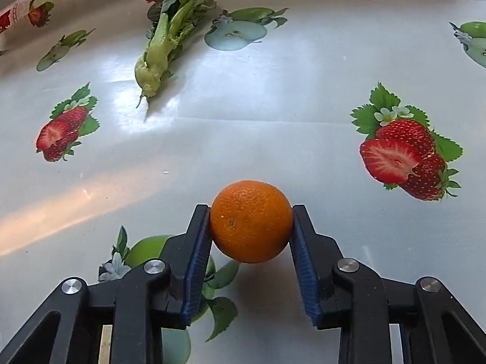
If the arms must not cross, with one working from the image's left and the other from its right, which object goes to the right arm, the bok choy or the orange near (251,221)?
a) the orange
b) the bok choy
a) the orange
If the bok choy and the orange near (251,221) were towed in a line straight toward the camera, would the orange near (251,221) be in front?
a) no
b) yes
b) yes
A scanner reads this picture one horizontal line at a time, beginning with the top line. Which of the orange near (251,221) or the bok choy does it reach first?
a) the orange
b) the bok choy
b) the bok choy
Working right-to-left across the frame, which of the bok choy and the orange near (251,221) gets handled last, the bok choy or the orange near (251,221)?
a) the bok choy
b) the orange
a) the bok choy
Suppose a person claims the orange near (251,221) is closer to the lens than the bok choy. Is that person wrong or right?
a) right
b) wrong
a) right
